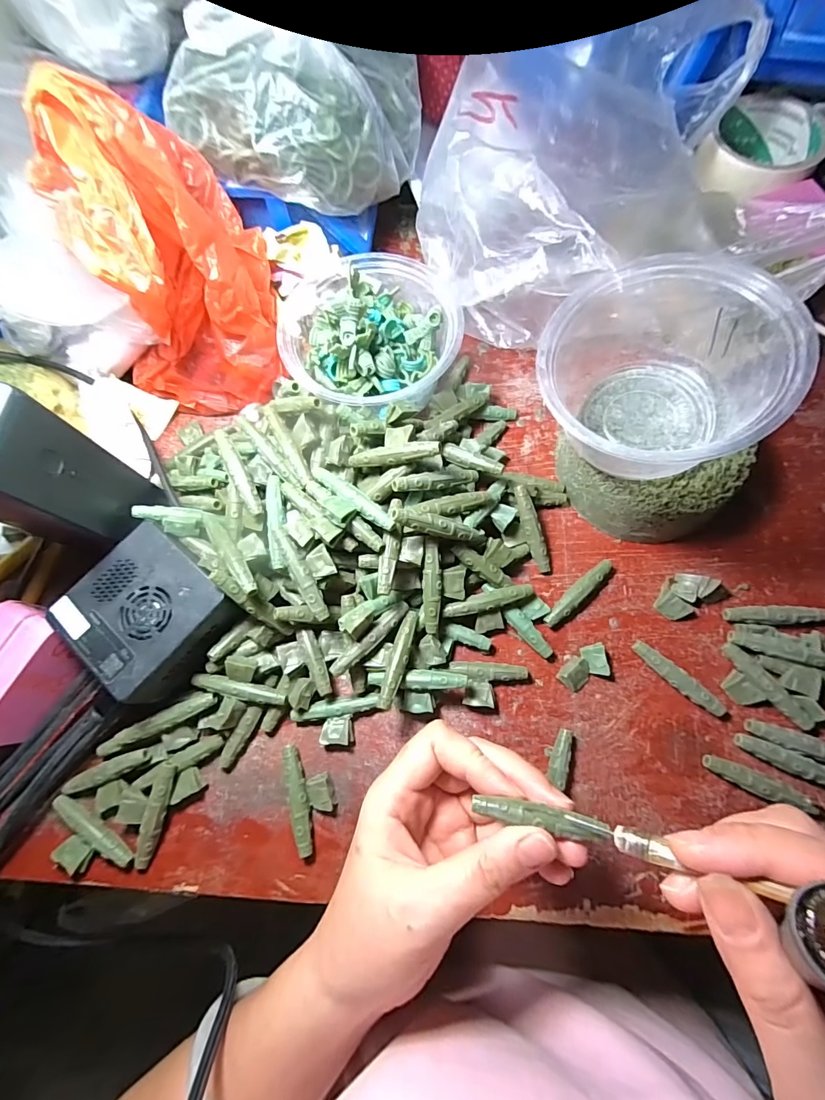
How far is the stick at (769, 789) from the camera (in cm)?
23.5
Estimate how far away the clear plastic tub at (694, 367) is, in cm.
23.0
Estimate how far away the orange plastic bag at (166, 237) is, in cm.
25.9
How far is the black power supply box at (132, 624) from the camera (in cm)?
24.7
